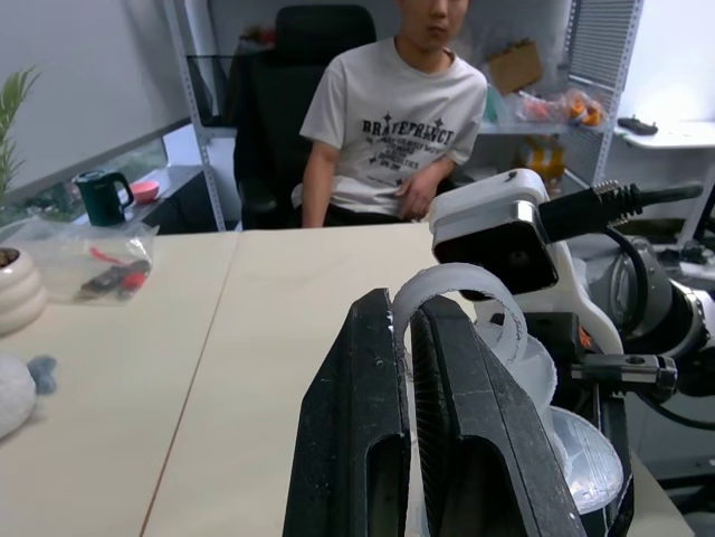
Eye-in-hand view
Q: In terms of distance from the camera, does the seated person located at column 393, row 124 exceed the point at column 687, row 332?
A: Yes
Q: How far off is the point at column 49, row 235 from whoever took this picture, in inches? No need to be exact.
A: Depth: 23 in.
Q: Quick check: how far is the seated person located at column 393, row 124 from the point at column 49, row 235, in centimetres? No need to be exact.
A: They're about 79 cm apart.
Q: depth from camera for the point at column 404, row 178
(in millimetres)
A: 1168 mm from the camera.
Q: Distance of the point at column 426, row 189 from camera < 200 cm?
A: Yes
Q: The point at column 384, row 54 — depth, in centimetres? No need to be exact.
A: The depth is 105 cm.
